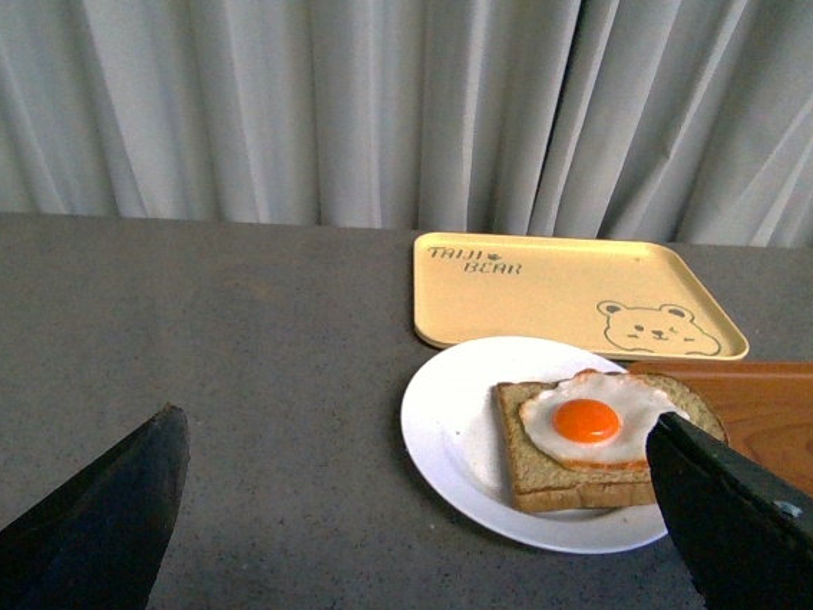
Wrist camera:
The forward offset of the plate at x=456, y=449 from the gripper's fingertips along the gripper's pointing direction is 22.5 centimetres.
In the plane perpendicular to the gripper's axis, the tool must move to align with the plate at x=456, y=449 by 5.9 centimetres right and 22.3 centimetres down.
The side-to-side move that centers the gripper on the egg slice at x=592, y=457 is 14.1 centimetres right.
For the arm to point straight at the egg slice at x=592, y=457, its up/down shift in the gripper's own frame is 20.0 centimetres down.
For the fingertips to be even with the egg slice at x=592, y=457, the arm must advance 19.4 centimetres.
